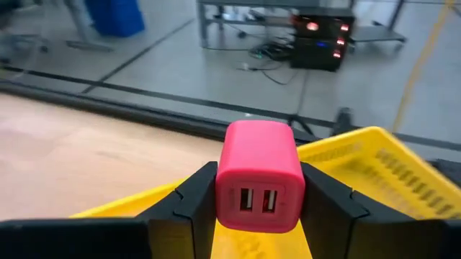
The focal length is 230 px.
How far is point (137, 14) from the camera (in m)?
3.069
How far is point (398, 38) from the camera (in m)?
2.474
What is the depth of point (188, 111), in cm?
182.6
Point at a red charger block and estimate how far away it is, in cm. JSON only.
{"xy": [260, 179], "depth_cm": 8.0}
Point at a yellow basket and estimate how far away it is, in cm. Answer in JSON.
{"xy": [362, 157], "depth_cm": 24.2}
